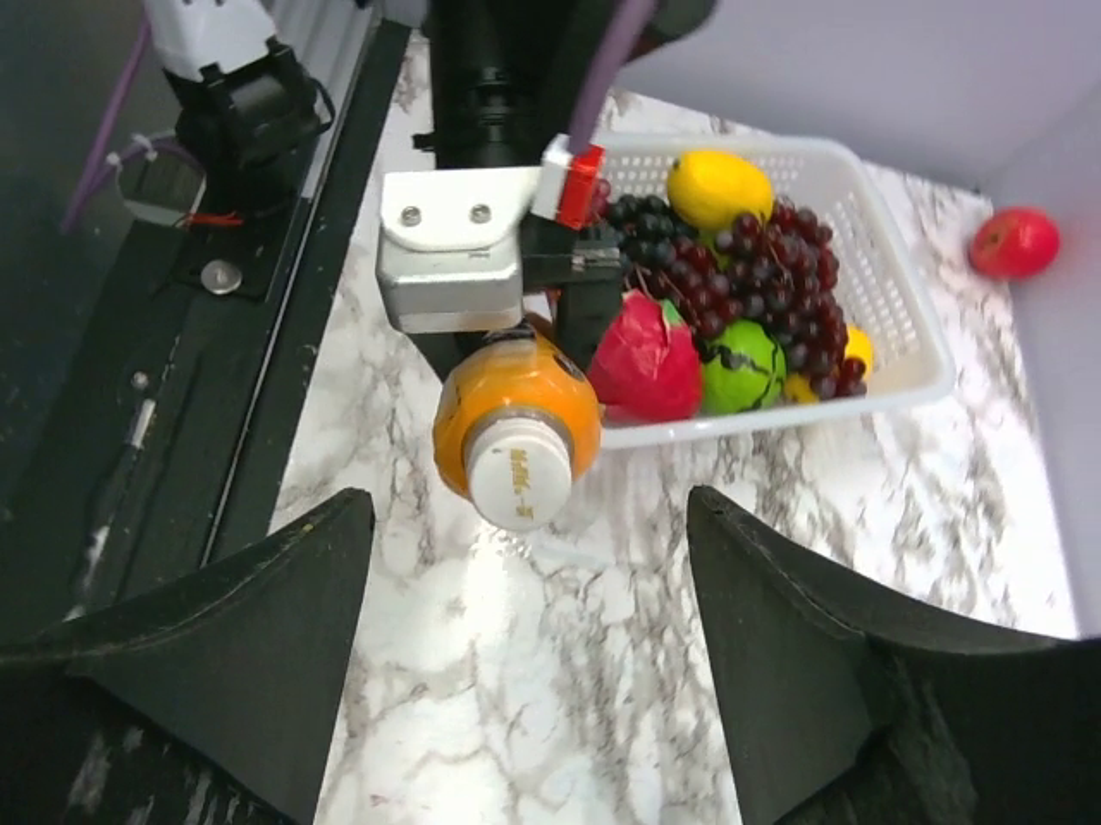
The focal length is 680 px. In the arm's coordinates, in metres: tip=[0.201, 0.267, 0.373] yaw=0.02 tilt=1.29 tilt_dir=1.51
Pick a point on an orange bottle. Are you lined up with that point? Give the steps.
Orange bottle: at (518, 416)
Spot straight below the gripper: (420, 644)
Error right in the picture ≈ 0.007 m
Error up in the picture ≈ 0.039 m
Picture right, in the arm's axes = (cos(yaw), sin(yaw)) = (cos(0.02), sin(0.02)) = (1.000, 0.020)
Picture up, in the arm's axes = (-sin(yaw), cos(yaw)) = (-0.020, 1.000)
Move = error right × picture right + error up × picture up = 0.007 × (1.000, 0.020) + 0.039 × (-0.020, 1.000) = (0.006, 0.039) m
Target = tip + move = (0.201, 0.267) + (0.006, 0.039) = (0.207, 0.306) m
Length of the move = √(0.006² + 0.039²) = 0.039 m
Lined up (within 0.02 m)? 0.039 ≥ 0.02, so no
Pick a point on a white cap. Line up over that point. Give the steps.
White cap: at (518, 459)
Spot straight below the gripper: (420, 644)
Error right in the picture ≈ 0.005 m
Error up in the picture ≈ 0.023 m
Picture right, in the arm's axes = (cos(yaw), sin(yaw)) = (cos(0.02), sin(0.02)) = (1.000, 0.020)
Picture up, in the arm's axes = (-sin(yaw), cos(yaw)) = (-0.020, 1.000)
Move = error right × picture right + error up × picture up = 0.005 × (1.000, 0.020) + 0.023 × (-0.020, 1.000) = (0.005, 0.023) m
Target = tip + move = (0.201, 0.267) + (0.005, 0.023) = (0.206, 0.290) m
Length of the move = √(0.005² + 0.023²) = 0.024 m
Lined up to begin with (within 0.02 m)? 0.024 ≥ 0.02, so no
